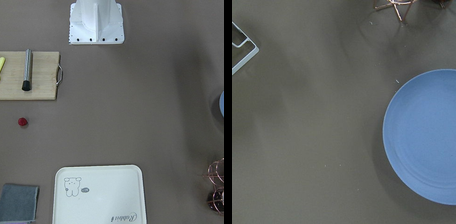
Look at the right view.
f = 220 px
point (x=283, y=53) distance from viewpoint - 42.2 cm
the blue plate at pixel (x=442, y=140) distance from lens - 38.8 cm
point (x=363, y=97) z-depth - 40.6 cm
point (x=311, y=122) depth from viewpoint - 39.9 cm
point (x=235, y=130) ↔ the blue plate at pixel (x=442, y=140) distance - 37.5 cm
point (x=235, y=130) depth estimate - 39.9 cm
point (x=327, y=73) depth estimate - 41.4 cm
